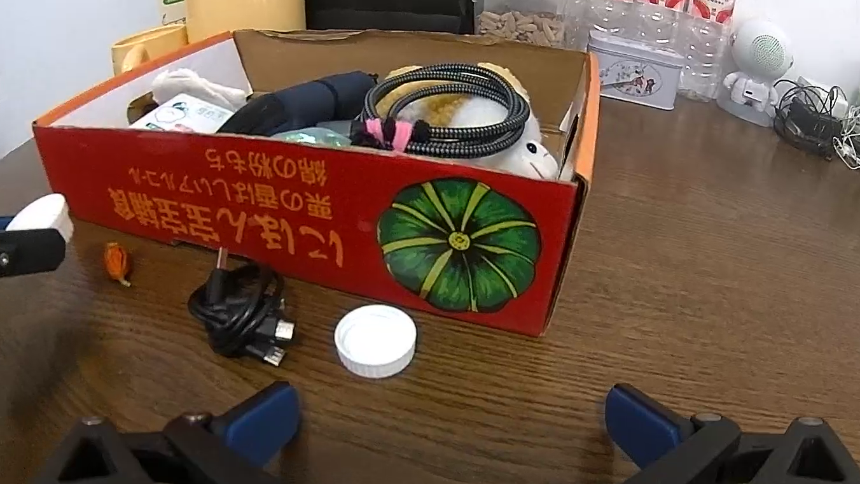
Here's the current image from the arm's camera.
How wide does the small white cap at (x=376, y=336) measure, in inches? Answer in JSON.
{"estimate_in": 1.2}
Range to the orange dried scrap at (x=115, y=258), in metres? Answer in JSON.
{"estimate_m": 0.197}
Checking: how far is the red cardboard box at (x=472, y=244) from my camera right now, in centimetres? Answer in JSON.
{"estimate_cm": 16.6}
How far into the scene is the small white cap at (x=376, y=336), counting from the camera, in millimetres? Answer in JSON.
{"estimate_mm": 173}
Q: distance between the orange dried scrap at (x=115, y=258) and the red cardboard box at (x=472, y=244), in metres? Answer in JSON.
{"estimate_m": 0.182}
